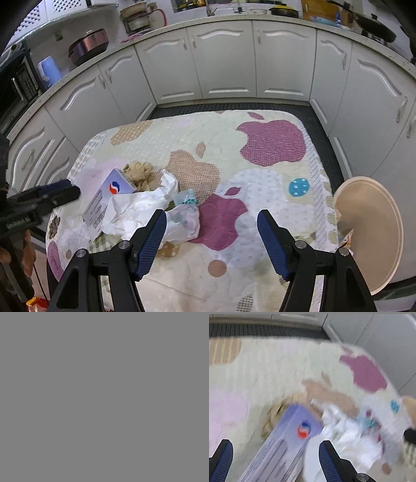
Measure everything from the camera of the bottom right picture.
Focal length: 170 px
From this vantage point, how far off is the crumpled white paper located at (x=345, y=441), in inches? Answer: Somewhere near 8 inches.
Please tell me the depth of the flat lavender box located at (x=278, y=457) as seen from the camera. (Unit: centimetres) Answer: The camera is 16 centimetres from the flat lavender box located at (x=278, y=457).
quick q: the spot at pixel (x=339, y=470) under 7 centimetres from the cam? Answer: nope
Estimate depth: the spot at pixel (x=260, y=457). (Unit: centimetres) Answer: Depth: 15 centimetres.
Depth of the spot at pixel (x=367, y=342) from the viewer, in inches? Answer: Maybe 39 inches.
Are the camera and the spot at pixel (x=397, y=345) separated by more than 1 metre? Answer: nope
